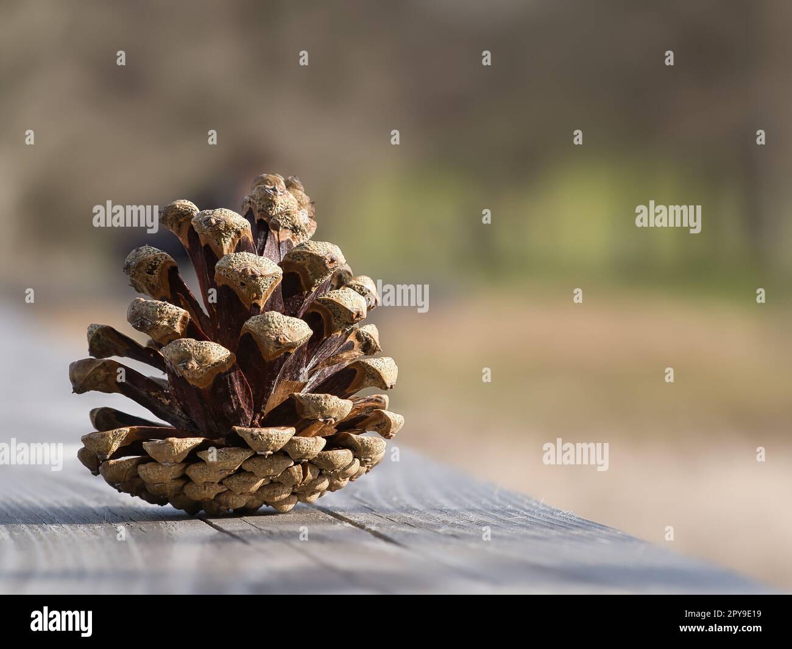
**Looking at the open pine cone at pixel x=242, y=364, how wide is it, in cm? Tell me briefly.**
The open pine cone at pixel x=242, y=364 measures 5.6 cm across.

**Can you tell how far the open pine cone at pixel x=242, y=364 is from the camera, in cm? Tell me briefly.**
In camera coordinates, the open pine cone at pixel x=242, y=364 has a depth of 21.8 cm.

